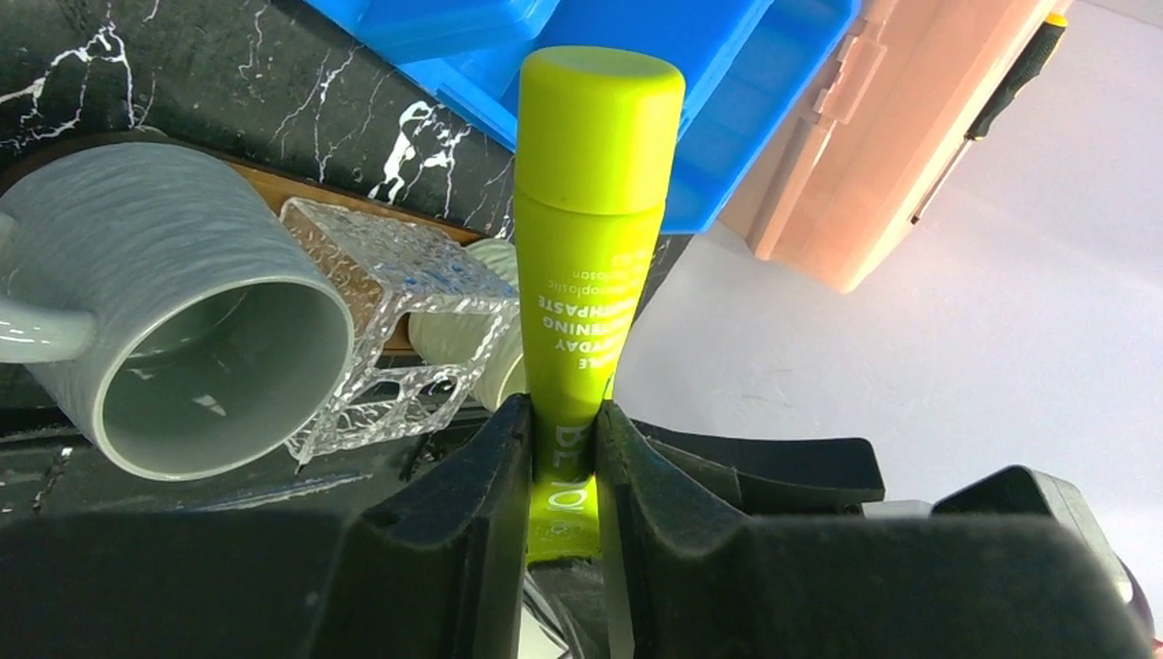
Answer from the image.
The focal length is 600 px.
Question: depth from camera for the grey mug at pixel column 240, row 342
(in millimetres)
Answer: about 265 millimetres

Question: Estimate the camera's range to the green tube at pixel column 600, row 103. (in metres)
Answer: about 0.09 metres

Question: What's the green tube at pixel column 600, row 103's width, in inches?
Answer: about 1 inch

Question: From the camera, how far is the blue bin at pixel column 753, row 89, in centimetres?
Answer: about 46 centimetres

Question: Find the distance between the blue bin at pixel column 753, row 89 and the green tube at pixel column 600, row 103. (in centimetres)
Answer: about 43 centimetres

